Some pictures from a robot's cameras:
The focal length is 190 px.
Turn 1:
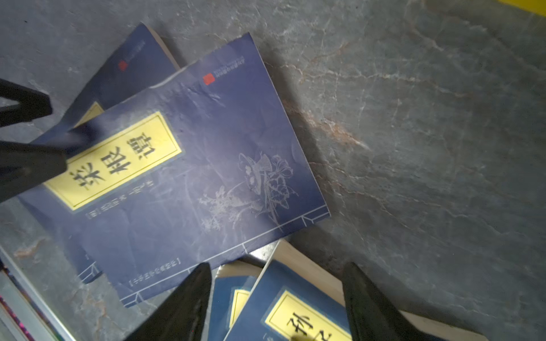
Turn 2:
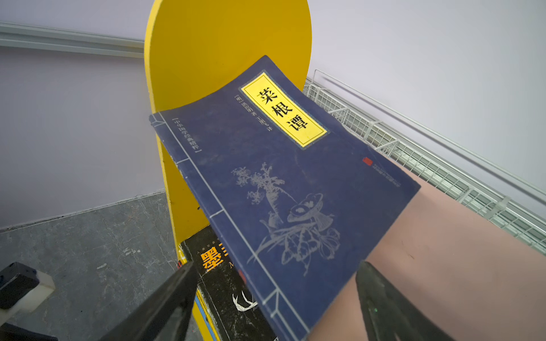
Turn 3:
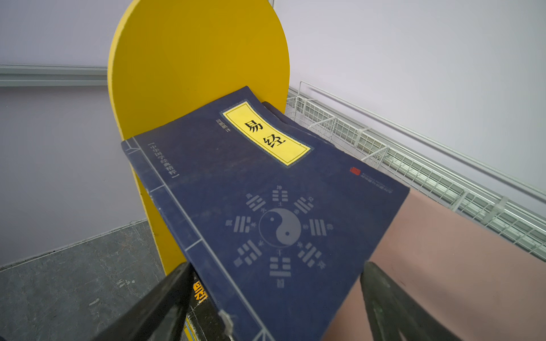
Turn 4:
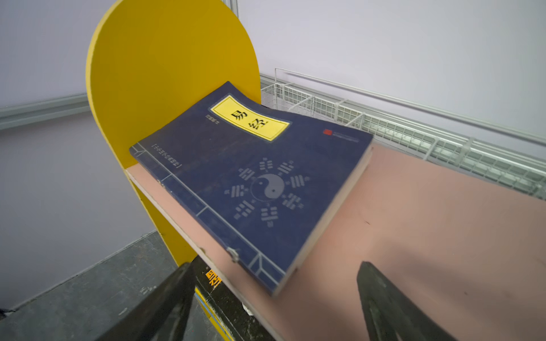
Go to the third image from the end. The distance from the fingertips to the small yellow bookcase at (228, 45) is 18.0 centimetres.
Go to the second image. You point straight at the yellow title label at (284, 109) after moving 1.0 centimetres to the right and 4.9 centimetres up.
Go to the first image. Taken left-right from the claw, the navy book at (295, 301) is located 1.3 centimetres to the right.
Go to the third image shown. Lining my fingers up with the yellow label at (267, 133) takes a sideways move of 0.5 centimetres to the left.
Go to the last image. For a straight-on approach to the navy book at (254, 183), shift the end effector 1.5 centimetres to the left and 1.1 centimetres up.
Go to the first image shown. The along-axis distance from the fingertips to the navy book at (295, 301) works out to 0.9 centimetres.
